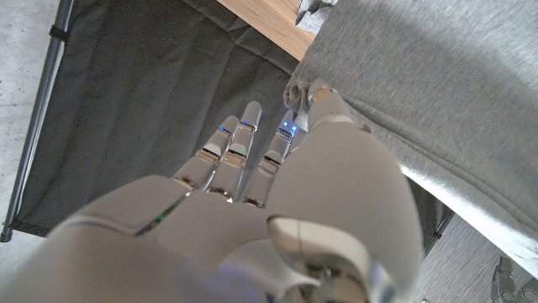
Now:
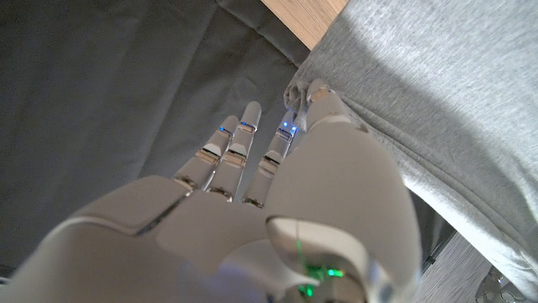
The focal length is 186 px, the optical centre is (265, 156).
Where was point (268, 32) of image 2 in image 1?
[271, 56]
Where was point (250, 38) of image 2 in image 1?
[259, 62]
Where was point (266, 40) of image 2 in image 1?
[270, 62]
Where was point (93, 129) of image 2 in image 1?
[155, 139]
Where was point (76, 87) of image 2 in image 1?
[144, 112]
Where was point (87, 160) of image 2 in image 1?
[151, 162]
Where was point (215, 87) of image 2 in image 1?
[236, 101]
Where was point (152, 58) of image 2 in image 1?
[192, 86]
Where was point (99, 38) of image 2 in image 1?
[158, 77]
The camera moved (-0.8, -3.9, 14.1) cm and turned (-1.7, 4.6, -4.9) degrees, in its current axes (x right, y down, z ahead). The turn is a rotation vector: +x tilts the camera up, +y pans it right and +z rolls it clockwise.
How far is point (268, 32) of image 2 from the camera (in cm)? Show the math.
Same point in image 1: (271, 56)
Lens distortion: small, but non-square pixels can throw off triangulation
Estimated depth ≈ 41.2 cm
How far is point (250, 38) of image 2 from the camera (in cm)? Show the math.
Same point in image 1: (259, 62)
Lens distortion: small, but non-square pixels can throw off triangulation
Estimated depth ≈ 40.8 cm
